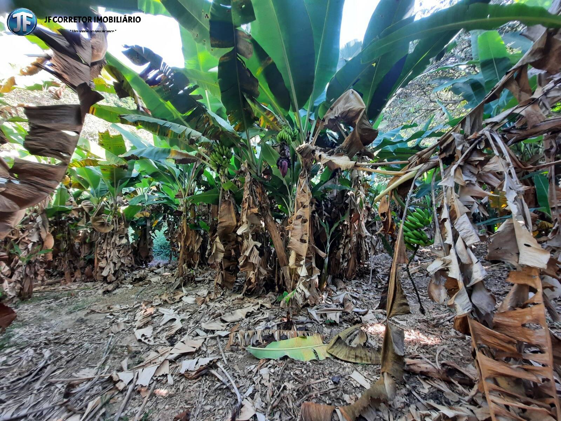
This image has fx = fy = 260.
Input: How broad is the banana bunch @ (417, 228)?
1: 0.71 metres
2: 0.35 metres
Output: 2
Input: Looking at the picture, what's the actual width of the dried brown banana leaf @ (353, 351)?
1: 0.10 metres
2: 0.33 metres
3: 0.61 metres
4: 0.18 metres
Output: 2
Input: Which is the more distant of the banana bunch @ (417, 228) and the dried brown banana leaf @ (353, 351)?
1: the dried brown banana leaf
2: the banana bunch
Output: 2
